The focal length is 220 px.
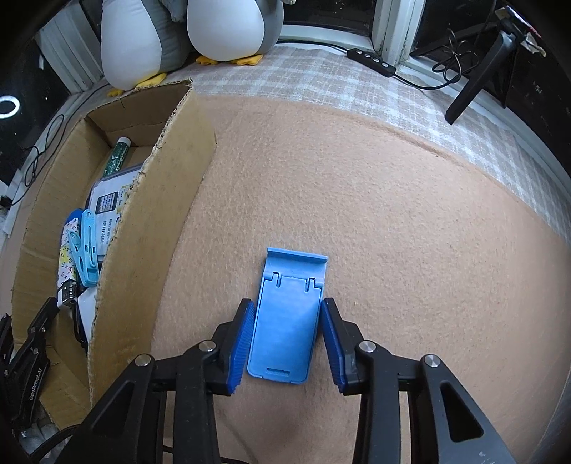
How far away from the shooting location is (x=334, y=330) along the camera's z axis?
90 millimetres

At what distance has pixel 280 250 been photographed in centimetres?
12.8

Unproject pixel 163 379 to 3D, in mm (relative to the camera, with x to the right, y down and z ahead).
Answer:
(-45, 48, 61)

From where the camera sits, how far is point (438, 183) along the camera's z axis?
0.146 metres

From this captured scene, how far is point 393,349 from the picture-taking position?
116mm

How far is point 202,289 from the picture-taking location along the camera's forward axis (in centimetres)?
13.3

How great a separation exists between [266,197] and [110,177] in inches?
4.98

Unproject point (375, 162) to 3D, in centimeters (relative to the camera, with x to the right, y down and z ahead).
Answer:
(6.9, -6.7, 15.3)

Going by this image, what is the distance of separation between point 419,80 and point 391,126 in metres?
0.148

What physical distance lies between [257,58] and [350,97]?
0.458 ft

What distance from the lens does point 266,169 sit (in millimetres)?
155

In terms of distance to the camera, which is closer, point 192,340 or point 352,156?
point 192,340

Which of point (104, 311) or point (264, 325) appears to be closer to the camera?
point (104, 311)

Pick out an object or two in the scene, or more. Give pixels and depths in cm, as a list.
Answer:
- blue phone stand (287,321): 12.0 cm

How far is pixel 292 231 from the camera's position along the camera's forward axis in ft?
0.462

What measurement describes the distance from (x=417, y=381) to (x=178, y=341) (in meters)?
0.138

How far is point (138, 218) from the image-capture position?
0.290 ft

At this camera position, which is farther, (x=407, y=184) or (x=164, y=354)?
(x=407, y=184)
